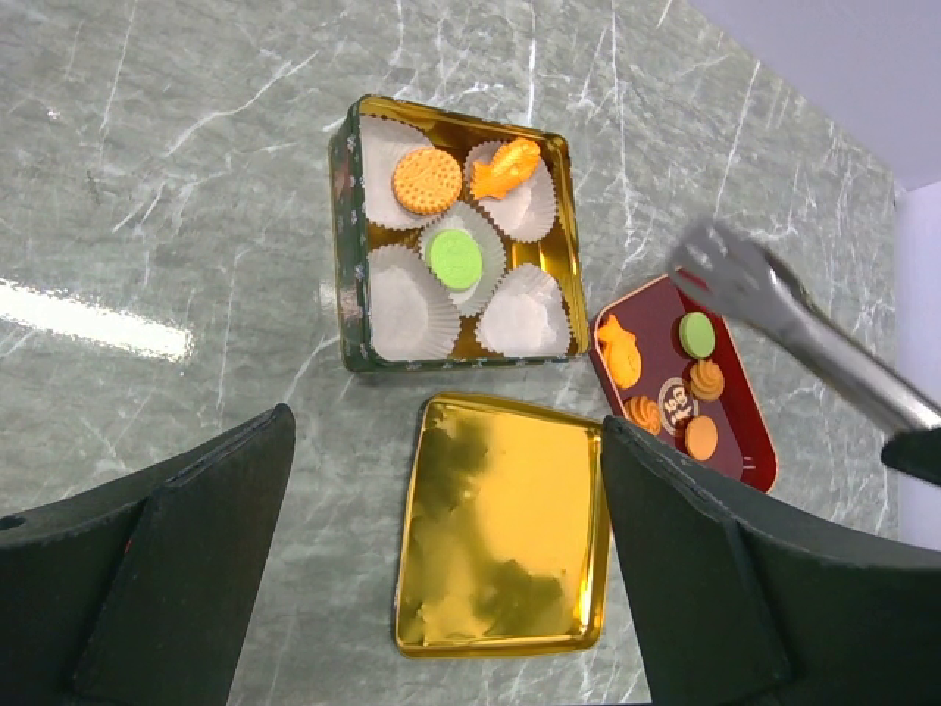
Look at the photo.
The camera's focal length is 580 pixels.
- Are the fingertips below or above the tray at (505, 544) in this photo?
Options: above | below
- above
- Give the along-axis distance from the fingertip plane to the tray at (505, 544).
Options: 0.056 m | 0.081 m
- 0.081 m
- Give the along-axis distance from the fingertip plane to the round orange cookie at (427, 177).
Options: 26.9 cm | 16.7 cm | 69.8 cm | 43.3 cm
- 26.9 cm
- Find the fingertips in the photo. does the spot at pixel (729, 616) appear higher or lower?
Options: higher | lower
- lower
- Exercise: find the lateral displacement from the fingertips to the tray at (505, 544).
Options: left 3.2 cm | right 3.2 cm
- right 3.2 cm
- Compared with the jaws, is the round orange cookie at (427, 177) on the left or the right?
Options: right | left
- left
